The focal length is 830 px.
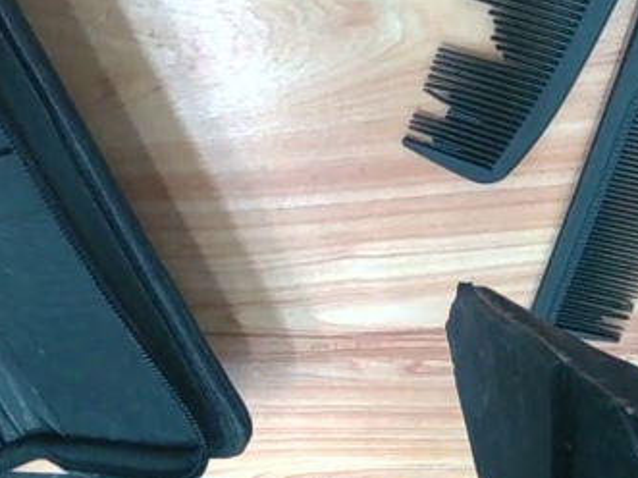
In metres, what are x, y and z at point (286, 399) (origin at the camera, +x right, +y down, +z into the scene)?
(-0.012, 0.055, 0.290)

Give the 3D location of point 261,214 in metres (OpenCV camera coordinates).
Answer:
(-0.018, -0.008, 0.253)

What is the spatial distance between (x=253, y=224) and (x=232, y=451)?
71 mm

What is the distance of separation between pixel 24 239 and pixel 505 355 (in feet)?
0.56

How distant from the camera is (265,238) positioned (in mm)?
257

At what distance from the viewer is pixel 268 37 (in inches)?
8.79

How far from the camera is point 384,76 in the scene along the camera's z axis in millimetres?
224

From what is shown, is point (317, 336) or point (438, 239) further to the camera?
point (317, 336)

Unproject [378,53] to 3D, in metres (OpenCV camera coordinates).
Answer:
(0.016, -0.050, 0.221)

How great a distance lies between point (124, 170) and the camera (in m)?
0.25

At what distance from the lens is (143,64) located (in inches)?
9.15

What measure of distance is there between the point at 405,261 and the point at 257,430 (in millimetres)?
91

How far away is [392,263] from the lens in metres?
0.26

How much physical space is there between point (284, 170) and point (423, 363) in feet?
0.26

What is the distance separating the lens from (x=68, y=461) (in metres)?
0.30

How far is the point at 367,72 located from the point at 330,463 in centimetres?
14.7

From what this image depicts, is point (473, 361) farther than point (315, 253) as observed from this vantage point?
No

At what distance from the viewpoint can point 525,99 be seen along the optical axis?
0.22m

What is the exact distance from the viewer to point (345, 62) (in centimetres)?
22.4

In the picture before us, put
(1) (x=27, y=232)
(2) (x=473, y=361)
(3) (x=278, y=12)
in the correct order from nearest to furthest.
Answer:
(2) (x=473, y=361), (3) (x=278, y=12), (1) (x=27, y=232)

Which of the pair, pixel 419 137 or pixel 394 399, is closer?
pixel 419 137

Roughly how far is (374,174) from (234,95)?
4.6cm

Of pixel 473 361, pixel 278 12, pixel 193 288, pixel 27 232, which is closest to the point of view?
pixel 473 361
